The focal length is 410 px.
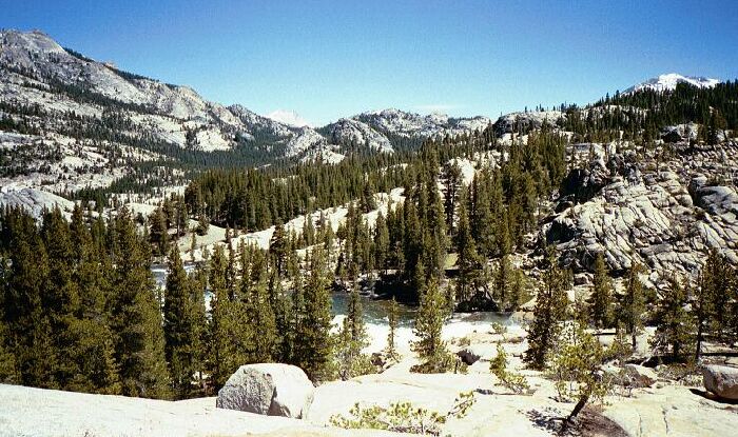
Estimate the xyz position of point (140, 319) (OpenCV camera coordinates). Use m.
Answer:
(-23.83, 10.57, 42.47)

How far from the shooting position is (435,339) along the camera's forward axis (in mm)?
44156

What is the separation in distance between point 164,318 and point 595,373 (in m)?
51.9

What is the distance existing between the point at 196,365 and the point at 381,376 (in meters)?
26.9

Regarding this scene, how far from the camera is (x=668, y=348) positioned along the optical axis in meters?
52.2

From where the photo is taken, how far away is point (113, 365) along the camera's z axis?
38.4 metres

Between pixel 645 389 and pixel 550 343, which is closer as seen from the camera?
pixel 645 389

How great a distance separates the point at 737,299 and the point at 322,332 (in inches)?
2035

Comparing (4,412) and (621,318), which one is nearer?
(4,412)

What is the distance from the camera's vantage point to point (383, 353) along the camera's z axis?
59.7 meters

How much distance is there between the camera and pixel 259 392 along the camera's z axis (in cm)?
2019

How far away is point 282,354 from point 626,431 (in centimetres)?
3758

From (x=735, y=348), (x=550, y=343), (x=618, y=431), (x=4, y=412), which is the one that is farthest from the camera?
(x=735, y=348)

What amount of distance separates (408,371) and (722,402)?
979 inches

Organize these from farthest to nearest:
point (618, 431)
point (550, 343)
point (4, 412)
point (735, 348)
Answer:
point (735, 348)
point (550, 343)
point (618, 431)
point (4, 412)

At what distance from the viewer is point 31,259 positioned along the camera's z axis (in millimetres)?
49906

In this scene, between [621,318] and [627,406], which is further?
[621,318]

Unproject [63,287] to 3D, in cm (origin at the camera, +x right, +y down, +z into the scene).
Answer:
(-3201, 730, 4266)

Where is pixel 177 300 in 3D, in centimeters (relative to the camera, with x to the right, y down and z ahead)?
(-2298, 988, 4884)

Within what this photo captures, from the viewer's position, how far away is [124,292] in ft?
143

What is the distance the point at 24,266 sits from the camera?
47531 millimetres

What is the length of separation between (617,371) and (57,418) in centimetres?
2829

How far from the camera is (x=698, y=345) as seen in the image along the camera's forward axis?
154ft
